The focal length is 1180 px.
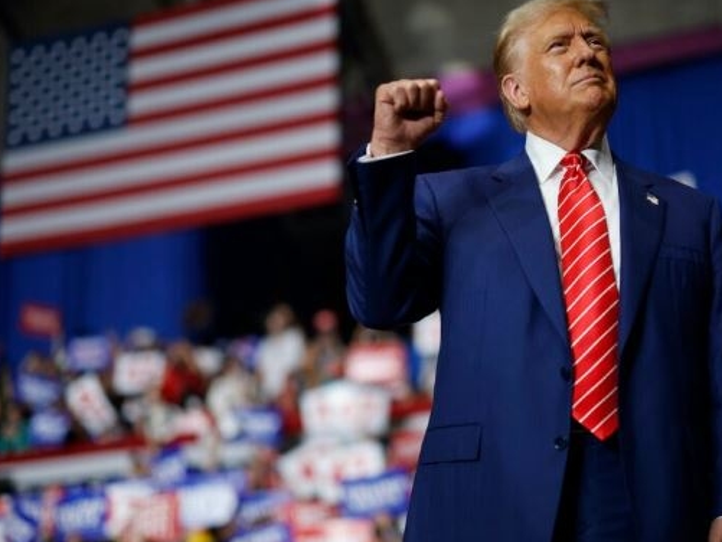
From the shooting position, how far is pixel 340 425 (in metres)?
6.99

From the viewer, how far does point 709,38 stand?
363 inches

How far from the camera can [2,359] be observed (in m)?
11.3

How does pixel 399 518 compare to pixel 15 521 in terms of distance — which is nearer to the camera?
pixel 399 518

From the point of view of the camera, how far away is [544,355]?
142cm

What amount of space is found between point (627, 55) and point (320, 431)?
4334 mm

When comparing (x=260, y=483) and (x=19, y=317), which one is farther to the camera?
(x=19, y=317)

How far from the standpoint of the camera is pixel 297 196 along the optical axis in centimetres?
721

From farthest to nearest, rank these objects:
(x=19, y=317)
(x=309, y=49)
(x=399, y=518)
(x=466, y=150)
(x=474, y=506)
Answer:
(x=19, y=317) → (x=466, y=150) → (x=309, y=49) → (x=399, y=518) → (x=474, y=506)

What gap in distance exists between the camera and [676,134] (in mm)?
9161

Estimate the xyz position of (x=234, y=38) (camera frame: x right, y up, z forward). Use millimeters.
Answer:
(-832, 1530, 7842)

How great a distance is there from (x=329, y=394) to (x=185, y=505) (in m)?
1.05

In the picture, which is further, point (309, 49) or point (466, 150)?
point (466, 150)

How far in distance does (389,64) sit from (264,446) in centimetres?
428

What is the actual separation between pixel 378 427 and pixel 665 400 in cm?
573

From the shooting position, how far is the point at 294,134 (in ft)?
24.3

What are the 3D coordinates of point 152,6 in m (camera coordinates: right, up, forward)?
(-1.82, 2.30, 10.41)

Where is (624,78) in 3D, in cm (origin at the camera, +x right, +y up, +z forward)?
(216, 157, 960)

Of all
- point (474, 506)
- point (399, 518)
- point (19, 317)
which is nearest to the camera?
point (474, 506)

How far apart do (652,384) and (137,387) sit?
768cm

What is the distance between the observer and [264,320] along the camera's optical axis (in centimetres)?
1091

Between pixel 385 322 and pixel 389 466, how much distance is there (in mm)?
5543

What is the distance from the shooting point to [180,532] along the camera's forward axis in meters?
6.77
